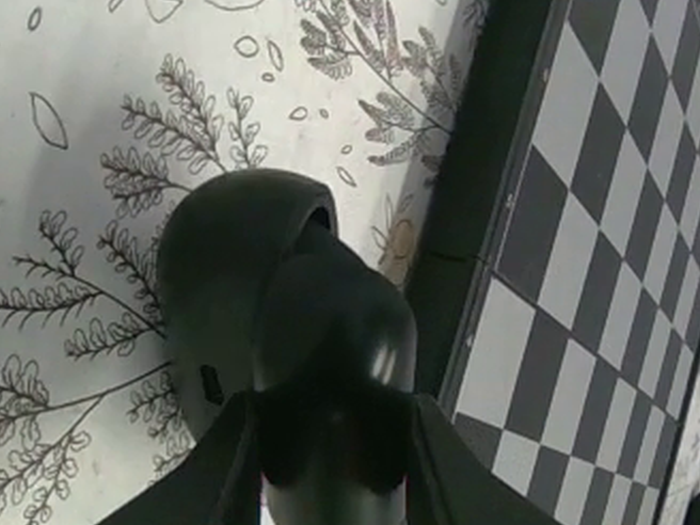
### Guess how far the spot at pixel (201, 287) is from the lens. [centimeters]
13.8 cm

### Out of the spot at pixel (56, 225) and the spot at pixel (459, 513), which one is the farther away?
the spot at pixel (56, 225)

### From the camera, how far is the spot at pixel (314, 319) (centimeters)?
12.2 cm

### How distant is the spot at pixel (195, 263) from the spot at pixel (421, 208) (centimeters)?
11.0 cm

